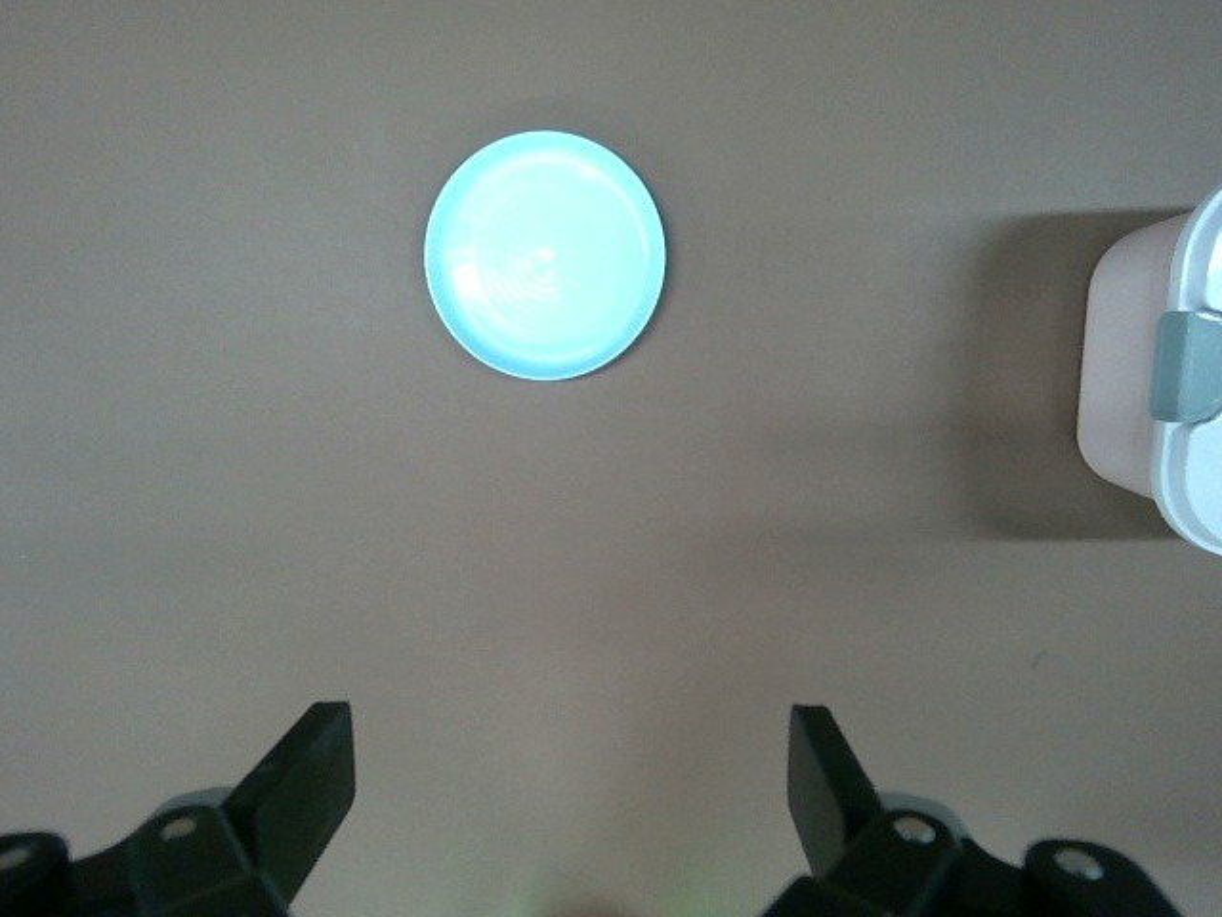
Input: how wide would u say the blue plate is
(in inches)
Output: 7.3
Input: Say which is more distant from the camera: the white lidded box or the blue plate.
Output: blue plate
